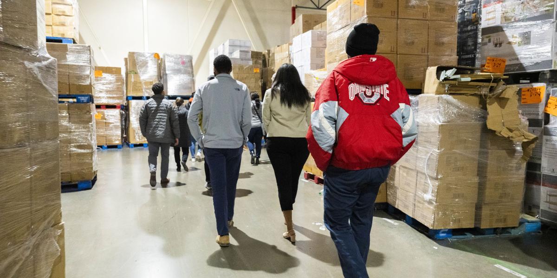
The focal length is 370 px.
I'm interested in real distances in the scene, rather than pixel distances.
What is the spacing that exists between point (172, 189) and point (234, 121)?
2873 millimetres

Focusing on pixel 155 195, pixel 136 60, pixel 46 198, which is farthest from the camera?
pixel 136 60

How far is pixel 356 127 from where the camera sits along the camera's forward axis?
2080 millimetres

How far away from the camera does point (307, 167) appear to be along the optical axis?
638 centimetres

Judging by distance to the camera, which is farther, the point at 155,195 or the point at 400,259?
the point at 155,195

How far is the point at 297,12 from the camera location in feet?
47.3

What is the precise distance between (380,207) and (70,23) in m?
5.90

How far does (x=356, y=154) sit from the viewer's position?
6.76ft

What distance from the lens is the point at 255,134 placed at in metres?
8.06

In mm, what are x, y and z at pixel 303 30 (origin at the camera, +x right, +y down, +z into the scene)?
(663, -2854, 9586)

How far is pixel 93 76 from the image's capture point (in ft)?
20.5

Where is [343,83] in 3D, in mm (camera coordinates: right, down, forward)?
(379, -325, 2125)

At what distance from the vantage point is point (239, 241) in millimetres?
3598

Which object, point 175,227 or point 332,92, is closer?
point 332,92

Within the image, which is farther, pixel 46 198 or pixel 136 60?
pixel 136 60

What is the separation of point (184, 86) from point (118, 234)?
8.58 metres

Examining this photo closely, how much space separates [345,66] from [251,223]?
100 inches

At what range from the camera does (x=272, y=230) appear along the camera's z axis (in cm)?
394

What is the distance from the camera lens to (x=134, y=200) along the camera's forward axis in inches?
203

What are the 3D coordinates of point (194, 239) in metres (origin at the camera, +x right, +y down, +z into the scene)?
(-0.84, 1.01, 3.66)

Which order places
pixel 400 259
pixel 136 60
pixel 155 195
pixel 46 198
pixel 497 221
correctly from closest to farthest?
pixel 46 198, pixel 400 259, pixel 497 221, pixel 155 195, pixel 136 60

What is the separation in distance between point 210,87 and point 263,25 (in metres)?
11.6

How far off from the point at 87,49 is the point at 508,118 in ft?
20.2
